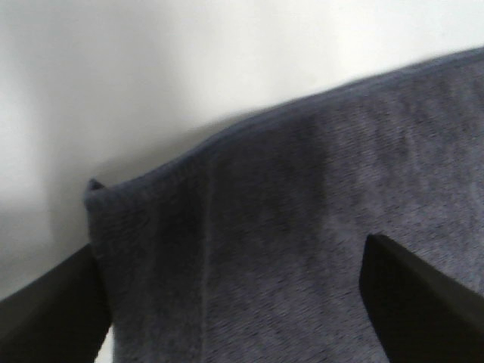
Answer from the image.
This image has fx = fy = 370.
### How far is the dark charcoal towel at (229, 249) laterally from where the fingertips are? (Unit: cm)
Left by 0.4 cm

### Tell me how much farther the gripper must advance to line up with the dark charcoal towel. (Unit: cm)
1.5 cm

